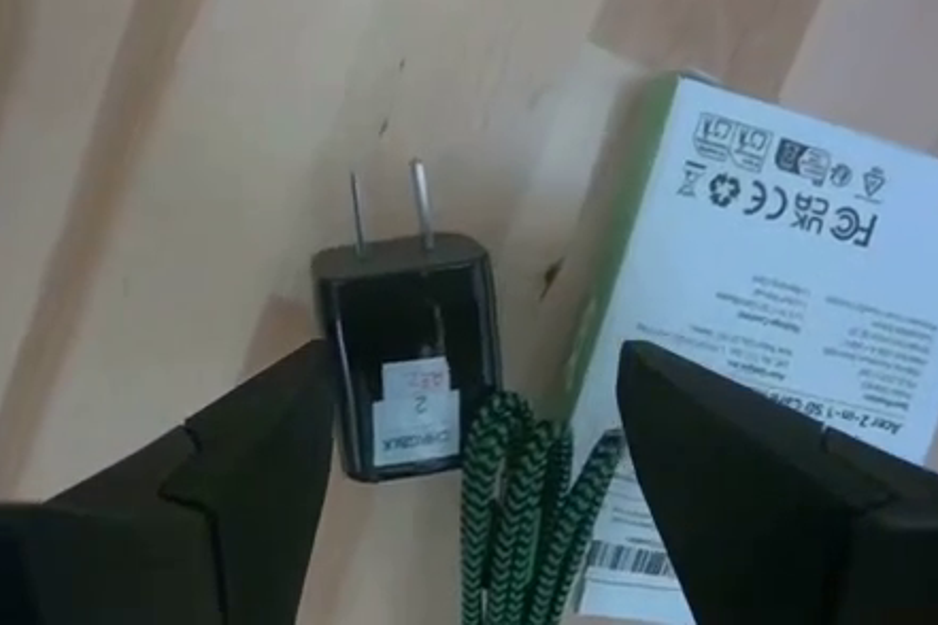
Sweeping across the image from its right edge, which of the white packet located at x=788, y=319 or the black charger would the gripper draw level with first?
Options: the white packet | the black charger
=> the white packet
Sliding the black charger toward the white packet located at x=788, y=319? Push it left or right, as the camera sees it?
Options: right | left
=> right
